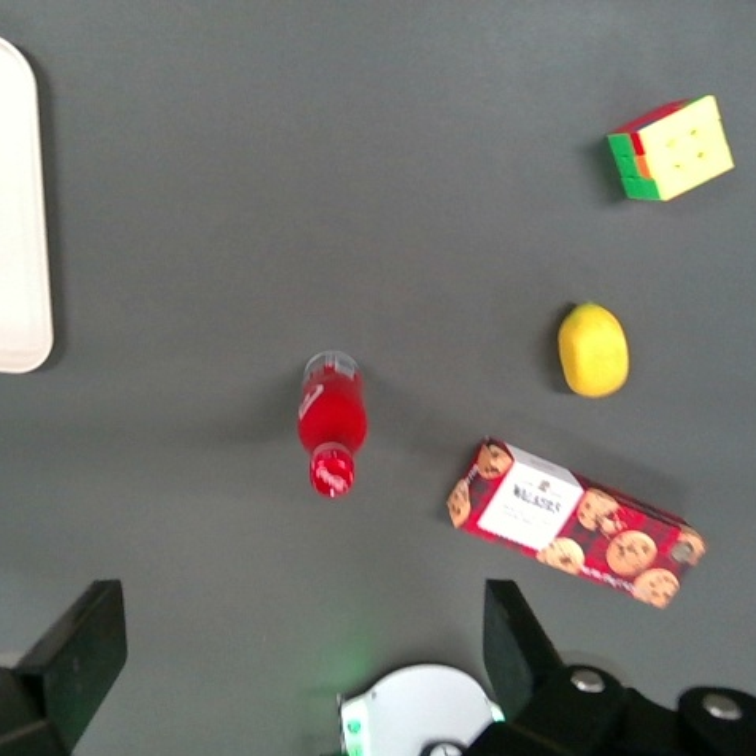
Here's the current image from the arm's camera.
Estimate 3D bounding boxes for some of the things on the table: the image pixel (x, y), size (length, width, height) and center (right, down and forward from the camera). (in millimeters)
1. red soda bottle: [332, 416], [48, 46, 182], [-35, 19, 471] mm
2. Rubik's cube: [672, 150], [66, 63, 55], [222, -180, 493] mm
3. yellow lemon: [591, 340], [78, 51, 48], [181, -28, 547] mm

